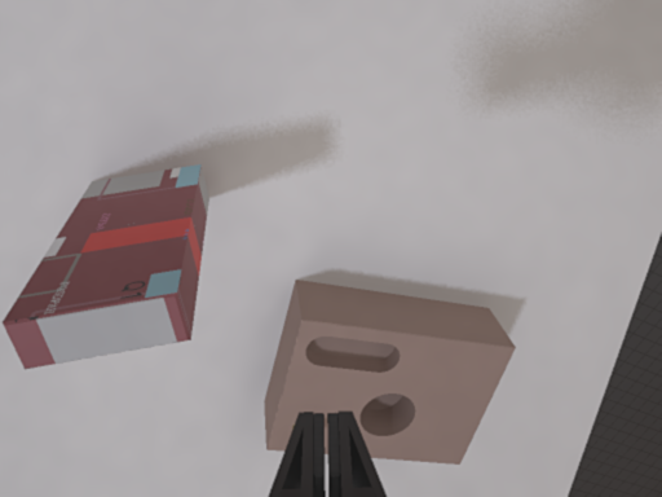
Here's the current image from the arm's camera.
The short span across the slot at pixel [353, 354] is 1.8 centimeters.
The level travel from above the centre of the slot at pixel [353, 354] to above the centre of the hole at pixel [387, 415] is 4.6 centimeters.
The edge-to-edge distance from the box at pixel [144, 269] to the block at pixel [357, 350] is 6.2 centimeters.
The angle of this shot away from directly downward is 29 deg.
